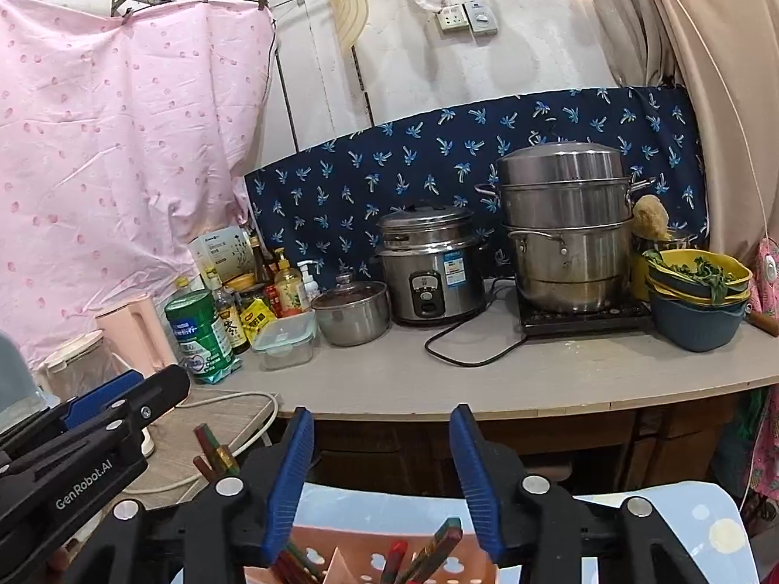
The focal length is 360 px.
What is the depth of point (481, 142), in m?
0.881
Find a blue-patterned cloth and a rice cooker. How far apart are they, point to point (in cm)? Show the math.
Blue-patterned cloth: at (319, 202), depth ≈ 111.4 cm
Rice cooker: at (429, 246), depth ≈ 78.0 cm
Offset across the image ≈ 38.2 cm
Depth offset = 111.4 - 78.0 = 33.4 cm
Distance = √(offset across the image² + depth offset²) = √(38.2² + 33.4²) = 50.7 cm
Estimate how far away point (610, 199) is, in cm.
54.2
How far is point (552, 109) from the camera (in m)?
0.780
